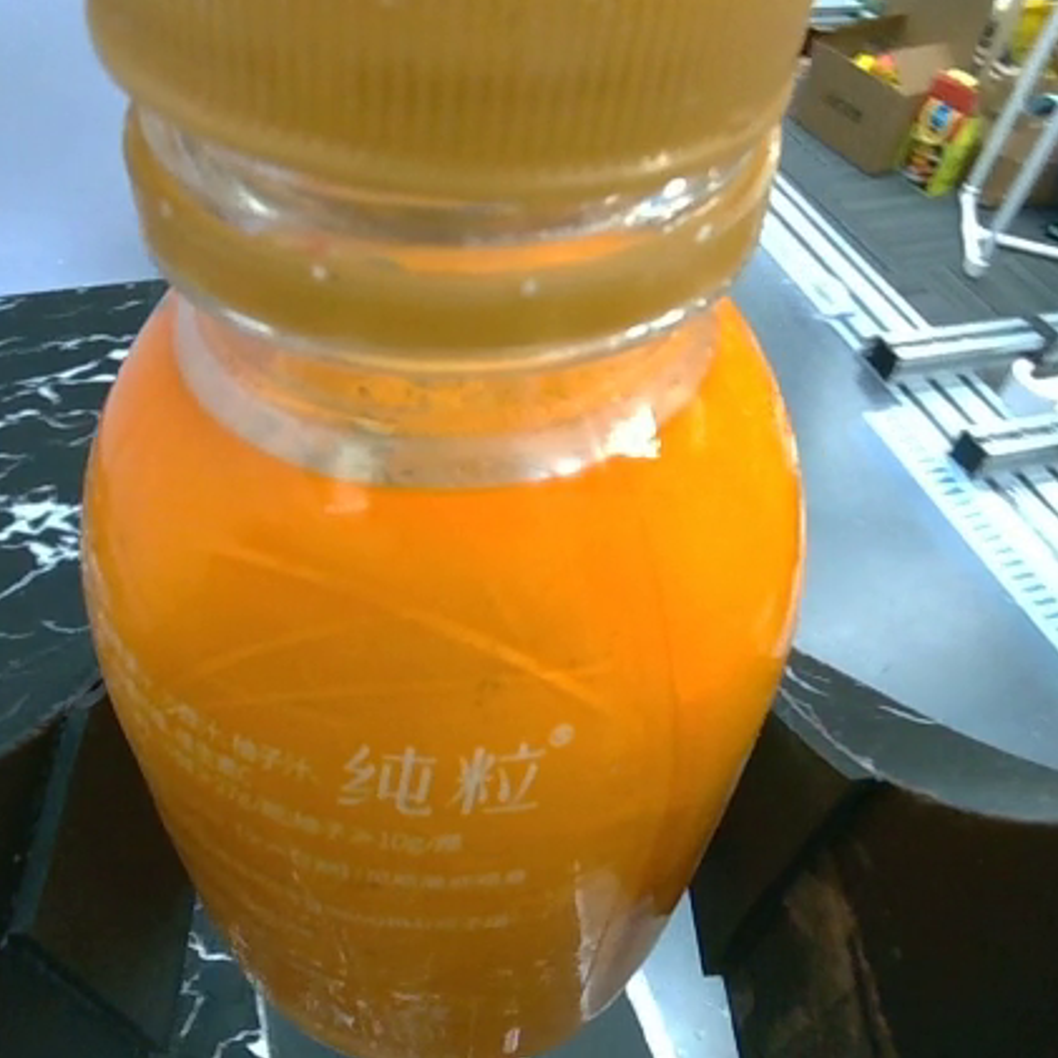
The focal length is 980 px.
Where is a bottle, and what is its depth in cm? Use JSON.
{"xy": [441, 564], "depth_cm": 6.3}
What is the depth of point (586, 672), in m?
0.067
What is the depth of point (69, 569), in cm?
59.5
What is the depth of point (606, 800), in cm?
7.3
